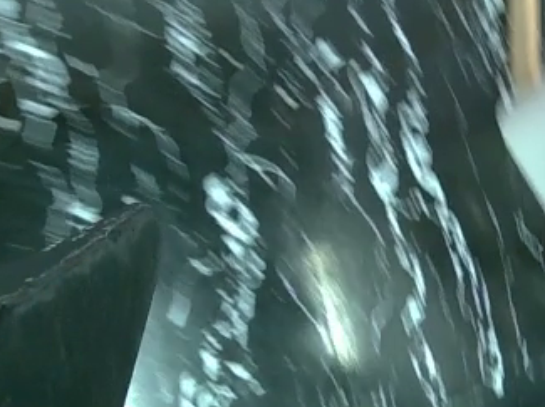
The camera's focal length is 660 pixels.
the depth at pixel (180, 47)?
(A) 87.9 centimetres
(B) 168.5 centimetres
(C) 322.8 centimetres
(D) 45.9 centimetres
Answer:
D
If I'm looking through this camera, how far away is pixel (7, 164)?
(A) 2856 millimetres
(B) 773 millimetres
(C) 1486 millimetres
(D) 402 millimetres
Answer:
D
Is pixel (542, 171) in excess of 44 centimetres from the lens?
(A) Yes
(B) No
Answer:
A
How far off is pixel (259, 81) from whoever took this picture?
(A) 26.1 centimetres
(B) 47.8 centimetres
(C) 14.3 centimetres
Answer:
B
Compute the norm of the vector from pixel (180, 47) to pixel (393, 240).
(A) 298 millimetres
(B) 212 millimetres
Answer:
B
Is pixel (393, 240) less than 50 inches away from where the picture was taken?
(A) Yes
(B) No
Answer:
A
